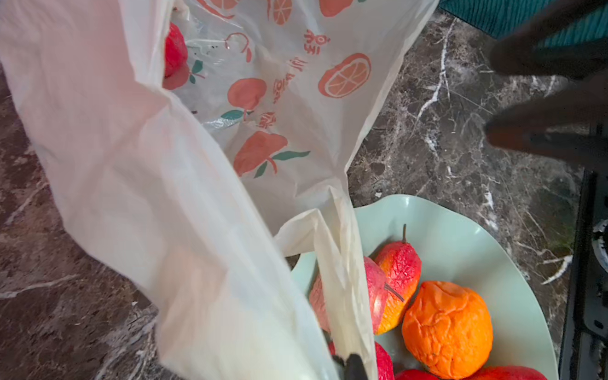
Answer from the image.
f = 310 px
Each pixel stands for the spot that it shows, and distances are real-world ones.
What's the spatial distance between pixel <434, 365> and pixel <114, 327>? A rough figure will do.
0.25 m
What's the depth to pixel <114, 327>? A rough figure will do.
0.27 m
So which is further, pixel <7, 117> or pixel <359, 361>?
pixel <7, 117>
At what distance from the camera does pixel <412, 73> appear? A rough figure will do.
0.40 m
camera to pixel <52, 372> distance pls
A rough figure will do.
0.25 m
